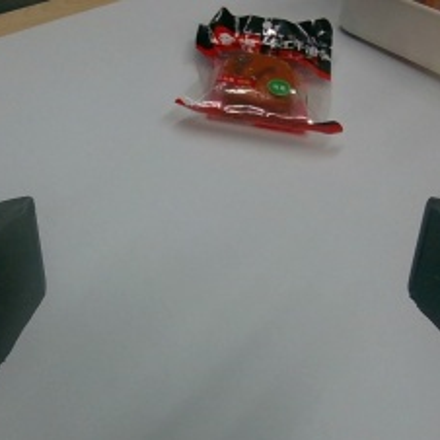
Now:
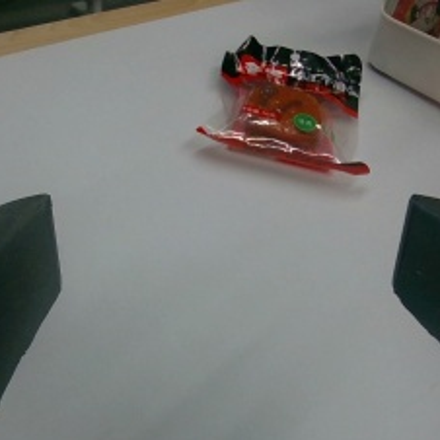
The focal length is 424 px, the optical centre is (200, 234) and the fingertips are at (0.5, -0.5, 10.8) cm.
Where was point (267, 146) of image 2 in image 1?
[244, 113]
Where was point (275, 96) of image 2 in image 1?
[249, 64]
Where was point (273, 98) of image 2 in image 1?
[247, 66]
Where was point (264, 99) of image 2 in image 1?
[238, 67]
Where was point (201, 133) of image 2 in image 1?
[180, 104]
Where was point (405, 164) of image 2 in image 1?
[378, 121]
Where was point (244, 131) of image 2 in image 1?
[221, 100]
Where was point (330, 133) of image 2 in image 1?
[304, 96]
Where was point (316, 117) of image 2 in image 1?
[290, 82]
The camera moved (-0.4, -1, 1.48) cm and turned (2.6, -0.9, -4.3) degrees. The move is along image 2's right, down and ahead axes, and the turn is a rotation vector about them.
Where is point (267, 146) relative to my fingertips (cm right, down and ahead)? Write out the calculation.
In image 1: (244, 113)
Lens distortion: small
Without the rotation = (244, 113) rotated by (-2.6, 0.9, 4.3) degrees = (258, 137)
Disparity in x = 258 - 267 = -9 px, too small to triangulate
Depth by eye ~ 28.1 cm
Right of the camera = (x - centre x) * depth / focal length = (267 - 200) * 28.1 / 424 = 4.4 cm
Down from the camera = (y - centre y) * depth / focal length = (146 - 234) * 28.1 / 424 = -5.8 cm
Offset = (right, down, depth) - fingertips = (4.4, -5.8, 28.1) - (0.5, -0.5, 10.8) = (3.9, -5.3, 17.3) cm
Is that point where the fingertips would close? no
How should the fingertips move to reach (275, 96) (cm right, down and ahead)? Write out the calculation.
In image 1: (249, 64)
Lens distortion: small
Without the rotation = (249, 64) rotated by (-2.6, 0.9, 4.3) degrees = (267, 90)
Disparity in x = 267 - 275 = -8 px, too small to triangulate
Depth by eye ~ 31.1 cm
Right of the camera = (x - centre x) * depth / focal length = (275 - 200) * 31.1 / 424 = 5.5 cm
Down from the camera = (y - centre y) * depth / focal length = (96 - 234) * 31.1 / 424 = -10.1 cm
Offset = (right, down, depth) - fingertips = (5.5, -10.1, 31.1) - (0.5, -0.5, 10.8) = (5.0, -9.6, 20.3) cm
Is that point where the fingertips would close? no
